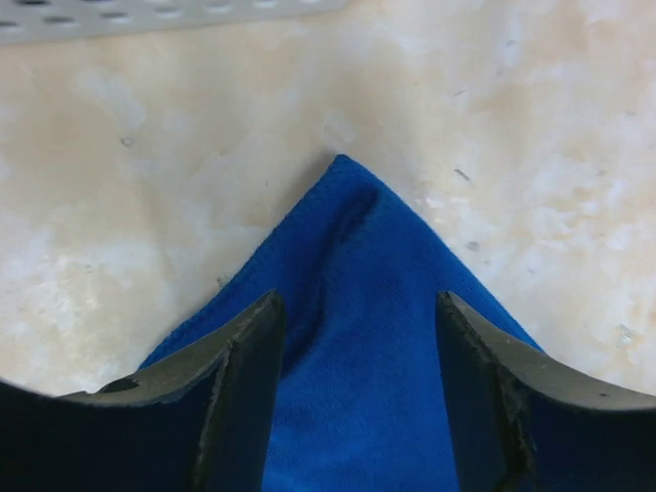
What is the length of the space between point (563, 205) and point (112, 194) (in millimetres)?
184

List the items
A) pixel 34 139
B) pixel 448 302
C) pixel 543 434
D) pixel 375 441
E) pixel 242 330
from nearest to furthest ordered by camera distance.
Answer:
1. pixel 543 434
2. pixel 242 330
3. pixel 448 302
4. pixel 34 139
5. pixel 375 441

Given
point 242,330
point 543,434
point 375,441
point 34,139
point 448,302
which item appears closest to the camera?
point 543,434

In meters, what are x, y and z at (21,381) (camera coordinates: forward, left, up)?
(0.173, 0.115, -0.051)

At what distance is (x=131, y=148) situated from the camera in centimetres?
16.5

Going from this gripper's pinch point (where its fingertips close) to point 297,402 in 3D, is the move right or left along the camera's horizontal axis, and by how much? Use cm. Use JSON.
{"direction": "left", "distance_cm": 2.2}

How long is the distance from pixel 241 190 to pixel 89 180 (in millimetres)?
53

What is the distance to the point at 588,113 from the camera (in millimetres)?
183

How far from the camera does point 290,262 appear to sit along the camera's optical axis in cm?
17.3

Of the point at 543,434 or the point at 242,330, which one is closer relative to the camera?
the point at 543,434

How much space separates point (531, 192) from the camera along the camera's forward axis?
0.610 ft

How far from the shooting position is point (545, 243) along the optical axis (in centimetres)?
19.0

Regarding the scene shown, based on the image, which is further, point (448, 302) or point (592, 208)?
point (592, 208)

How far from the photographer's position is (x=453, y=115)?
0.177 metres

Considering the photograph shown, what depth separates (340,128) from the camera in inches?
6.79

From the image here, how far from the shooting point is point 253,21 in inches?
6.36

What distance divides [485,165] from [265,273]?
10.0cm

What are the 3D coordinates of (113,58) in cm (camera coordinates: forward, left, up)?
(15.9, 7.5, 6.6)

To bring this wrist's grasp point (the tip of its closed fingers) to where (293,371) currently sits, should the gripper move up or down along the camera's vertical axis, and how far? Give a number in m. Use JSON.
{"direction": "down", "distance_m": 0.030}

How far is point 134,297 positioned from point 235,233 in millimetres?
45

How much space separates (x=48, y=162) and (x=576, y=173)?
210mm

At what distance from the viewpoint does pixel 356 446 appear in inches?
7.20

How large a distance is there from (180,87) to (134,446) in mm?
140

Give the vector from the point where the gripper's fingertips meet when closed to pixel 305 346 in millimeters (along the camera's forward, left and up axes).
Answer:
(27, 19, -21)

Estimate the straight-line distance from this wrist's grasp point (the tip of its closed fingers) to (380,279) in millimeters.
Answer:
29

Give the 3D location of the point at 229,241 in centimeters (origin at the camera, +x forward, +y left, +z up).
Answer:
(17.4, 3.8, 0.2)
